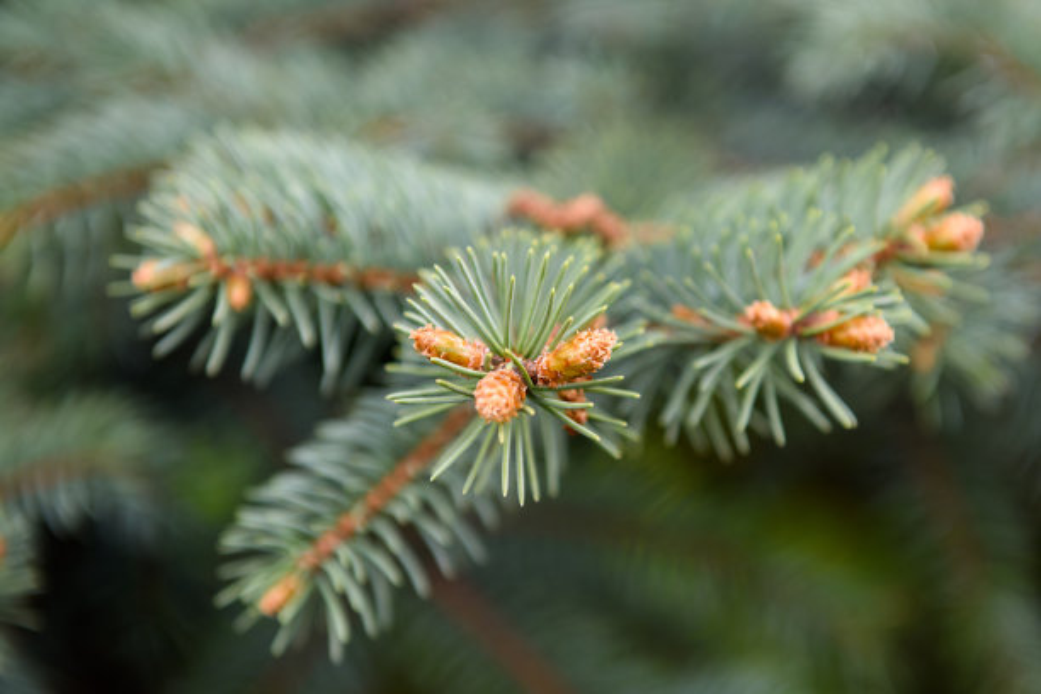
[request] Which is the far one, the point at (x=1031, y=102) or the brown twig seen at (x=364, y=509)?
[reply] point at (x=1031, y=102)
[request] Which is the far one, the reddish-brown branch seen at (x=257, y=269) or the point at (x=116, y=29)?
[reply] point at (x=116, y=29)
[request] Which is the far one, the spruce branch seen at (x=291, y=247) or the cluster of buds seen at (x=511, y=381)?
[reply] spruce branch
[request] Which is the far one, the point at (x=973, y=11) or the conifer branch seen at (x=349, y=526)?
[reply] point at (x=973, y=11)
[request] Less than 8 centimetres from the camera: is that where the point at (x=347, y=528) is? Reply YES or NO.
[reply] NO.
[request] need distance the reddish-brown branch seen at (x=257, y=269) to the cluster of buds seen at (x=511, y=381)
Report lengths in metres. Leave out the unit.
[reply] 0.058
